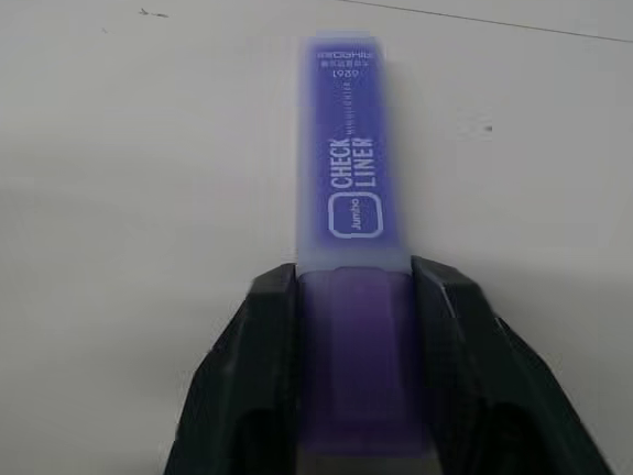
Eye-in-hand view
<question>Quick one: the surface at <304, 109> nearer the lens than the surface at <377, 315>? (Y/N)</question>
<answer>N.</answer>
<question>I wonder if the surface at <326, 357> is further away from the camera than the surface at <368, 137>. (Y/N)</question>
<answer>N.</answer>
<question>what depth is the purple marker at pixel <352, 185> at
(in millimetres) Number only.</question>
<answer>97</answer>
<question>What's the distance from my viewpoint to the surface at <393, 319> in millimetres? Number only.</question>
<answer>83</answer>
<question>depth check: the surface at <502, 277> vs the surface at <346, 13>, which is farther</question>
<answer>surface at <346, 13></answer>
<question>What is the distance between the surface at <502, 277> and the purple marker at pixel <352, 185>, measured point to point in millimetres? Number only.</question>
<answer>45</answer>
